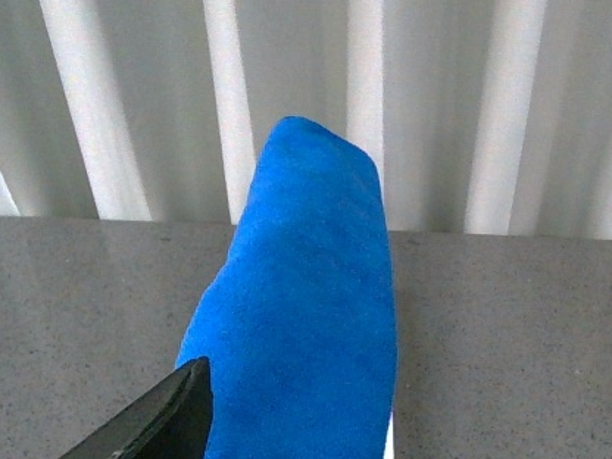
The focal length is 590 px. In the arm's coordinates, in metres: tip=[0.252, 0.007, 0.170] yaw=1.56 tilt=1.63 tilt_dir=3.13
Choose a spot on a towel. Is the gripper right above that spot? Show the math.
Towel: at (306, 325)
Where the gripper would land: below the image
Offset right in the image ~ -0.052 m
Offset up in the image ~ 0.183 m
Image right, in the arm's axes = (cos(yaw), sin(yaw)) = (cos(1.56), sin(1.56)) = (0.011, 1.000)
Image up, in the arm's axes = (-sin(yaw), cos(yaw)) = (-1.000, 0.011)
Move = offset right * image right + offset up * image up = -0.052 * (0.011, 1.000) + 0.183 * (-1.000, 0.011) = (-0.184, -0.050) m
New position = tip + move = (0.252, 0.007) + (-0.184, -0.050) = (0.068, -0.043) m
Length of the move = sqrt((-0.184)**2 + (-0.050)**2) = 0.191 m
Lined up (within 0.02 m)? 0.191 >= 0.02, so no
